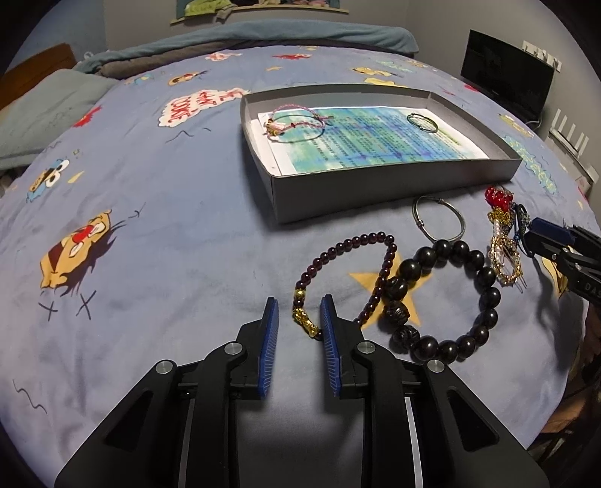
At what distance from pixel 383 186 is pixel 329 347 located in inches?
4.19

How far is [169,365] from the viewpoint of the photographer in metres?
0.06

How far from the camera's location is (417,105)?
0.924 ft

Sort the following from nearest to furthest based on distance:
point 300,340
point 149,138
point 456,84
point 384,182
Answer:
point 300,340 < point 384,182 < point 149,138 < point 456,84

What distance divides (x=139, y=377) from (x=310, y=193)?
0.14 m

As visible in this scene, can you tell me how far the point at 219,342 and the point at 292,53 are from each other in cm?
89.1

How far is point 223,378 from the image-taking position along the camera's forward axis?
61mm

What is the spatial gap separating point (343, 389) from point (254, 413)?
0.06 m

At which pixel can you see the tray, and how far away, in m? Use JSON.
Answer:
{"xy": [394, 187], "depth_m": 0.146}

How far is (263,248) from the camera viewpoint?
0.14 meters

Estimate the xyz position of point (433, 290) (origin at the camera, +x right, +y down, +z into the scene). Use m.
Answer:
(0.083, 0.026, 0.125)

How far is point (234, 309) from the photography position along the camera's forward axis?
0.370ft

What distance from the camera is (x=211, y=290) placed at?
4.62 inches

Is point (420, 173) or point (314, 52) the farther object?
point (314, 52)

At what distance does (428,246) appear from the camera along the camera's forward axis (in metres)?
0.14

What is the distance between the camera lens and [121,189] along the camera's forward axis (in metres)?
0.18

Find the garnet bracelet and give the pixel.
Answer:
(349, 278)

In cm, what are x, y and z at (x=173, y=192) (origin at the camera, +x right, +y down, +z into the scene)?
(-10.7, -4.7, 17.0)

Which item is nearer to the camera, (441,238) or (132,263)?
(132,263)
